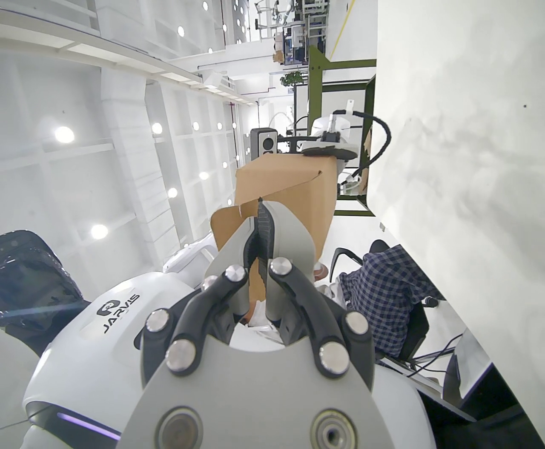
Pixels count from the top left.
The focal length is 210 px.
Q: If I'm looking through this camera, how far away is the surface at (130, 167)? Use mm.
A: 4238 mm.
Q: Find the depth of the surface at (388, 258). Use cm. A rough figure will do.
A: 55 cm.
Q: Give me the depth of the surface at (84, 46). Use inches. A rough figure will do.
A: 119 in.
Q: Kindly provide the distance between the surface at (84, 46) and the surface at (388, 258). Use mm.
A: 5108 mm.
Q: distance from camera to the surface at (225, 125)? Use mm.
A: 7243 mm.
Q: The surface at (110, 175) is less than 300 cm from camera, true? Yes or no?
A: No.
